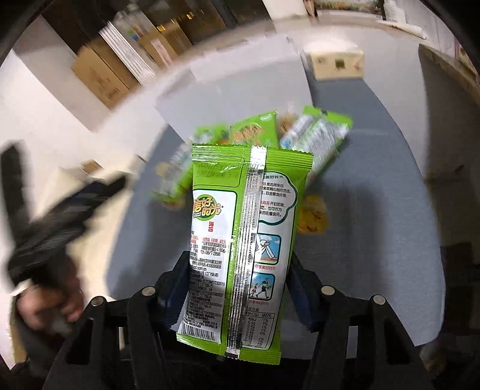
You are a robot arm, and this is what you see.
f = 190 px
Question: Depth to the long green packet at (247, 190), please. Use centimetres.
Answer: about 9.8 centimetres

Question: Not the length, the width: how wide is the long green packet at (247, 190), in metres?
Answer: about 0.054 metres

